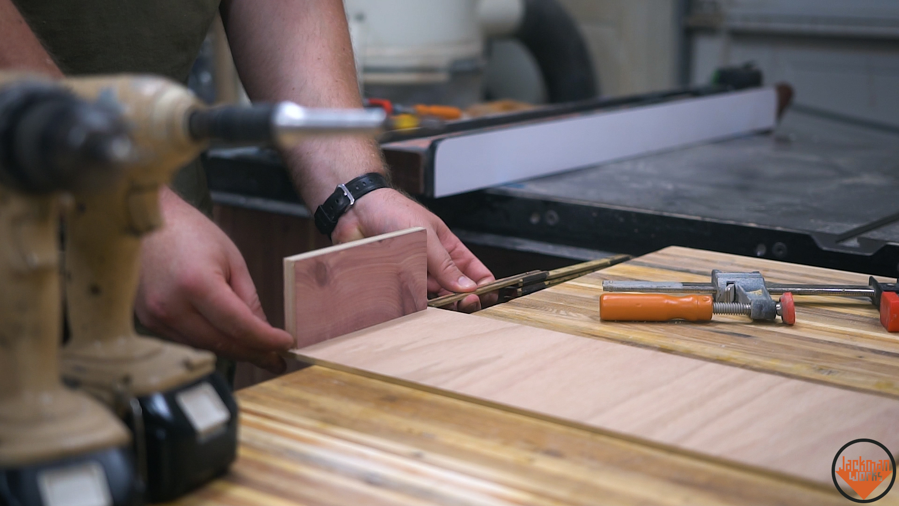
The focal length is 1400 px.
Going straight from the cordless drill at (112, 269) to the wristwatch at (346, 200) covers 16.8 inches.
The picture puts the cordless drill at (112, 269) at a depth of 29.7 inches.
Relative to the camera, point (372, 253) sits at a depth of 39.8 inches.
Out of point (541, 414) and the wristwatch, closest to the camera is point (541, 414).
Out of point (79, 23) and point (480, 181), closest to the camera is point (79, 23).
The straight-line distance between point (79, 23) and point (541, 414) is 24.1 inches.
